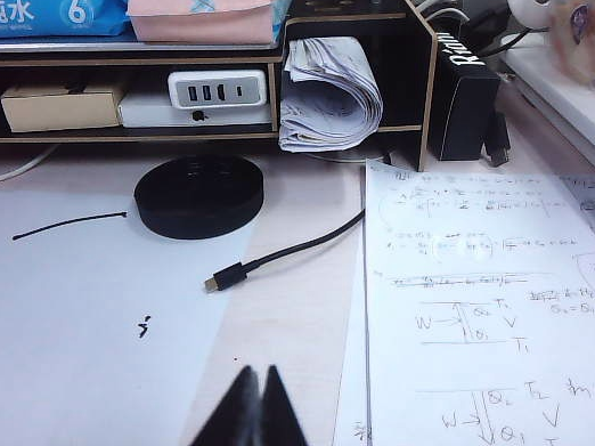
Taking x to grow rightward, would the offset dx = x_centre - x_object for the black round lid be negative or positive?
Positive
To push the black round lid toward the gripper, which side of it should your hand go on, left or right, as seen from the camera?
Left
